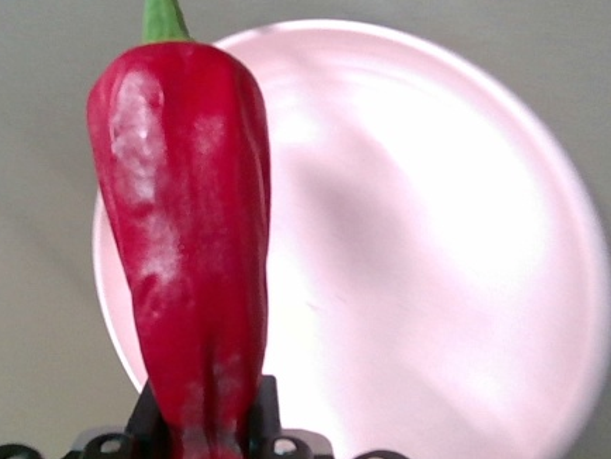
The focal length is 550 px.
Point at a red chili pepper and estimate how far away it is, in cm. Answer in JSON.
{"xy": [176, 113], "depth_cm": 9.7}
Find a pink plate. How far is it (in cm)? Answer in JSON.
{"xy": [442, 286], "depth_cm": 20.8}
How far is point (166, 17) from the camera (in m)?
0.113
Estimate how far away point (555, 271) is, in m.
0.183
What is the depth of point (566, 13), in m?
0.178
